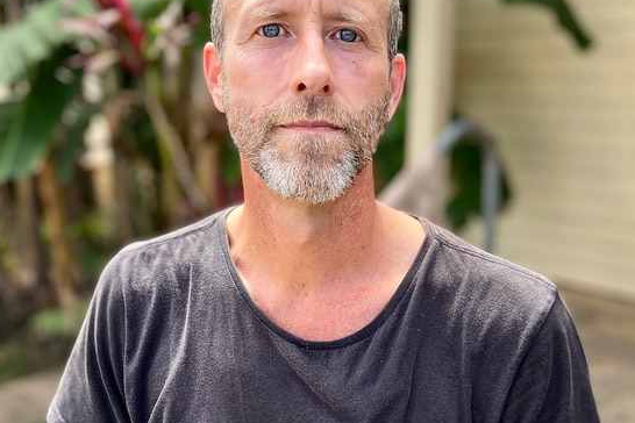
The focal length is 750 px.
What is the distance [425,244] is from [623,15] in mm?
3638

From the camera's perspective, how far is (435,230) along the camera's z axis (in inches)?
42.4

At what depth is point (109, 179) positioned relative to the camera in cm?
787

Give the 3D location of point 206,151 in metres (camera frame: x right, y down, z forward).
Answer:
(-0.48, -0.26, 3.27)

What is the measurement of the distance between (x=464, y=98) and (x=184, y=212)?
2.47 metres

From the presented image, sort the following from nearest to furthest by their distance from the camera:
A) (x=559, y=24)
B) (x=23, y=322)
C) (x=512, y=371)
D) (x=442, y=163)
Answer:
1. (x=512, y=371)
2. (x=442, y=163)
3. (x=559, y=24)
4. (x=23, y=322)

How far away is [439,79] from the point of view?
3250mm

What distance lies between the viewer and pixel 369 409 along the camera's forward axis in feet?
3.00

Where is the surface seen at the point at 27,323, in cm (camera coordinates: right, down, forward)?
(-178, 69, 461)

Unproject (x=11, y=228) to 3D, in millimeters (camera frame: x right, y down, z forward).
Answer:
(-1918, 105, 4708)

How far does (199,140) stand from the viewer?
3301mm

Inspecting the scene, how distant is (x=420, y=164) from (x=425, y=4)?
0.89 metres

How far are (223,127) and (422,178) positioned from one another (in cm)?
96

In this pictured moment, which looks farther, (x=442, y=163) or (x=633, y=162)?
(x=633, y=162)

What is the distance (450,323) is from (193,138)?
2.49m

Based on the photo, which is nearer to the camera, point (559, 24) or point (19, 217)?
point (559, 24)

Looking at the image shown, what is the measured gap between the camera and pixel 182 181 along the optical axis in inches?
124

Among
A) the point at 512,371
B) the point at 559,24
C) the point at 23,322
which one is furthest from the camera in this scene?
the point at 23,322

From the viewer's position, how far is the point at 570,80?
14.4 feet

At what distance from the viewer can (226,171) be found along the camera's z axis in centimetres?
387

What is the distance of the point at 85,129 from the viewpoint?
12.4 feet

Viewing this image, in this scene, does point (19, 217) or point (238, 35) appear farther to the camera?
point (19, 217)

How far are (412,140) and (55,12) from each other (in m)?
1.58
